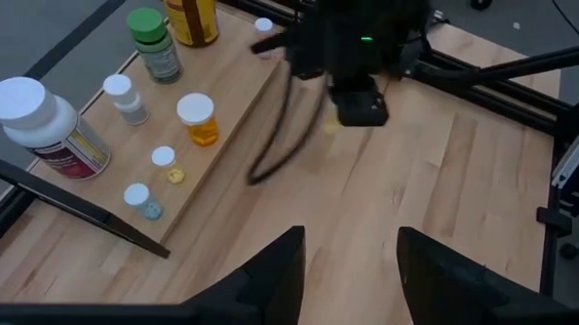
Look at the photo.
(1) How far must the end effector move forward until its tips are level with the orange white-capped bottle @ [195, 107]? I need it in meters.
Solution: 0.333 meters
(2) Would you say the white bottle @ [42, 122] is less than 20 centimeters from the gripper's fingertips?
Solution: No
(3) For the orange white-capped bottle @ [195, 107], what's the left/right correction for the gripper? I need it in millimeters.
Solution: Left by 177 millimeters
